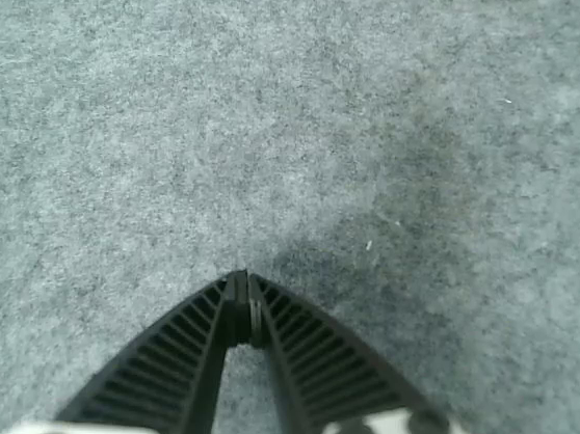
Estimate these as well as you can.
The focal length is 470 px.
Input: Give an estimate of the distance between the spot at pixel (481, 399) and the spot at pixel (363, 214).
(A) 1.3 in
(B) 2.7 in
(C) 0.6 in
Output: (B)
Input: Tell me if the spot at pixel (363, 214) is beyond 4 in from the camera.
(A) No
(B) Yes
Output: (B)
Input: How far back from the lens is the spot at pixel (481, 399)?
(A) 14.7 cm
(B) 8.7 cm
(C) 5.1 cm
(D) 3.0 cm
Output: (A)
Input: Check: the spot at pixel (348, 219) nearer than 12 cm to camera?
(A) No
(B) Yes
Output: (A)
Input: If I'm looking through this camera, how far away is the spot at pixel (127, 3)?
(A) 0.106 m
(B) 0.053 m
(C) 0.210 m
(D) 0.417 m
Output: (C)
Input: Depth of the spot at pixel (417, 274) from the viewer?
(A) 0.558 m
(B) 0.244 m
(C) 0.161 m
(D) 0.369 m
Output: (C)
